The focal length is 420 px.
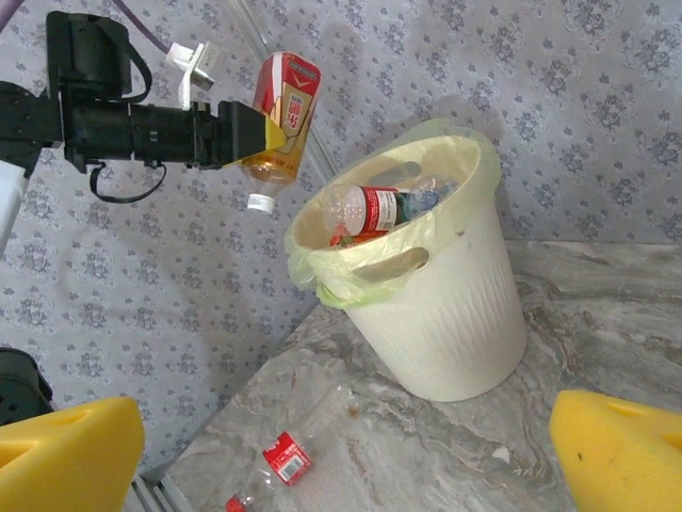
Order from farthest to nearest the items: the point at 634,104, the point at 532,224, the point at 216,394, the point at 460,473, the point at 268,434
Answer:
the point at 216,394
the point at 532,224
the point at 268,434
the point at 634,104
the point at 460,473

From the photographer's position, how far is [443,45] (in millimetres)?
651

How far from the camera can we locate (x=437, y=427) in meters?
0.569

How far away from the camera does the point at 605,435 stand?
0.076 m

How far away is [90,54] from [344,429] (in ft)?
1.878

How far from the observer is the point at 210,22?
2.659 feet

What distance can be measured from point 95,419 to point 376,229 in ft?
1.458

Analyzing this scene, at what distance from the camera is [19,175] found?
358 millimetres

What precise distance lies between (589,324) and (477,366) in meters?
0.182

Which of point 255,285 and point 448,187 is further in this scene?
point 255,285

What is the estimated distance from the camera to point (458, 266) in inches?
18.19

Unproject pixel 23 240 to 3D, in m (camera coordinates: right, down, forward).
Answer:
(-0.503, -0.025, 0.651)

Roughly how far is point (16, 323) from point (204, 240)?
0.333 m

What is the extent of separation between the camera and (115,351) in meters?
0.746

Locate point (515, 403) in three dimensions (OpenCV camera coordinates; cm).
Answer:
(22.7, 19.3, 54.3)

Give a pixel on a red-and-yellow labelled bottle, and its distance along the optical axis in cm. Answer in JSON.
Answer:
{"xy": [286, 101], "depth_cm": 46.8}

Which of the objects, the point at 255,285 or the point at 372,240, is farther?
the point at 255,285

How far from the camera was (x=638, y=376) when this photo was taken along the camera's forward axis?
1.625ft
